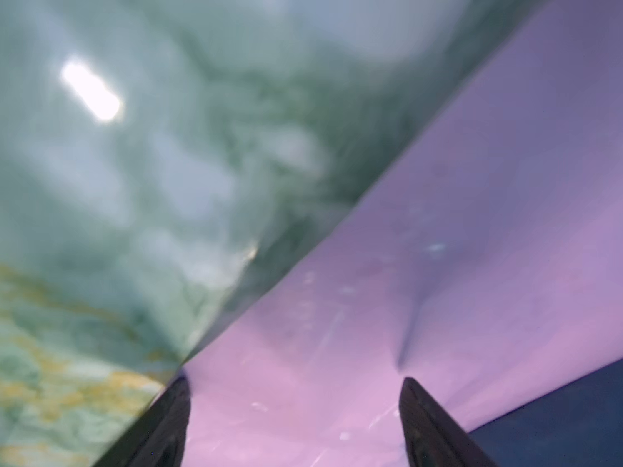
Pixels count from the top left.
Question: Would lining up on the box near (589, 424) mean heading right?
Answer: Yes

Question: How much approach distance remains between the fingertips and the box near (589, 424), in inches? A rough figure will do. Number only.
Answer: 1

